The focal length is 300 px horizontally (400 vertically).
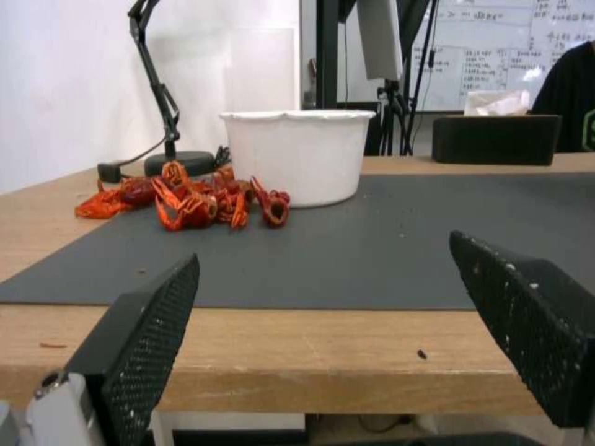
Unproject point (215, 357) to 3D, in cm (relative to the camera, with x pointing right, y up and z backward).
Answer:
(-4.6, -5.6, -17.0)

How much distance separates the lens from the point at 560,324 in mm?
70

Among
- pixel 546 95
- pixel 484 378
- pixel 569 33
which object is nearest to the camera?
pixel 484 378

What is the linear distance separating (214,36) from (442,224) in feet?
2.103

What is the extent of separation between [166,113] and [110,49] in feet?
0.910

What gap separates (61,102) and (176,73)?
1.039 feet

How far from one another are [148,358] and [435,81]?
2.701m

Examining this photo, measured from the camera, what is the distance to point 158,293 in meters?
0.091

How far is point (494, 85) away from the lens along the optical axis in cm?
237.5

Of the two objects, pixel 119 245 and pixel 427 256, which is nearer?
pixel 427 256

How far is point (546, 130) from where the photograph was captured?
61.2 centimetres

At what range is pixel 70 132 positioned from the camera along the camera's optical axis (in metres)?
0.796

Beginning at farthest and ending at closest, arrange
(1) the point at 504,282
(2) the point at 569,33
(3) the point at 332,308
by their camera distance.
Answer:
(2) the point at 569,33, (3) the point at 332,308, (1) the point at 504,282

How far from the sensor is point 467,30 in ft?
7.519

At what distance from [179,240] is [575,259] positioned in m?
0.372

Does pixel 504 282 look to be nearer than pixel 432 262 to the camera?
Yes

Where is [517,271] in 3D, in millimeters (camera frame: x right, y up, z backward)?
(64, -10, -86)

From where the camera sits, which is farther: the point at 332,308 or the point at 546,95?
the point at 546,95

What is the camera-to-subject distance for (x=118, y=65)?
75.7cm

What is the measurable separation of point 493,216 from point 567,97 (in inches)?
70.08

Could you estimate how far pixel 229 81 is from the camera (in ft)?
2.462

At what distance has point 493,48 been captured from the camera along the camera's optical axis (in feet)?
7.598

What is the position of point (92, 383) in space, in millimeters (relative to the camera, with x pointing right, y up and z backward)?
(-45, -26, -65)
